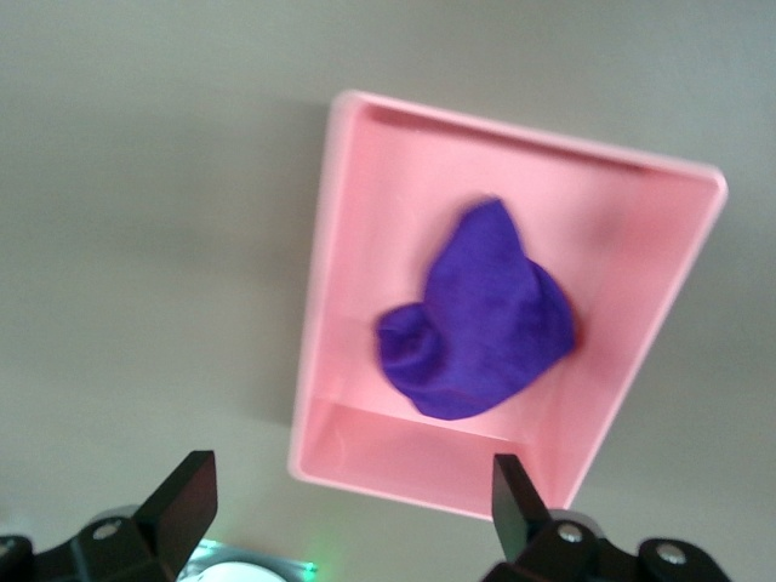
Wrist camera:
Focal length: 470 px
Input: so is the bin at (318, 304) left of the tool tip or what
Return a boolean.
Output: True
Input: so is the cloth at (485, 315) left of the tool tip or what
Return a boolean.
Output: False
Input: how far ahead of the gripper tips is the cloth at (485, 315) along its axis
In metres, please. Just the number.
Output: 0.257
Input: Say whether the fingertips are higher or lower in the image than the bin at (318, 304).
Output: Lower
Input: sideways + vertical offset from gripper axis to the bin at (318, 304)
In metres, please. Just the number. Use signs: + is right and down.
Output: (-0.042, -0.029)
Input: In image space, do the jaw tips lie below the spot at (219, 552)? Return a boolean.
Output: False
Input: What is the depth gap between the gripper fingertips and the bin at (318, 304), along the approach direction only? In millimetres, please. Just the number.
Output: 193
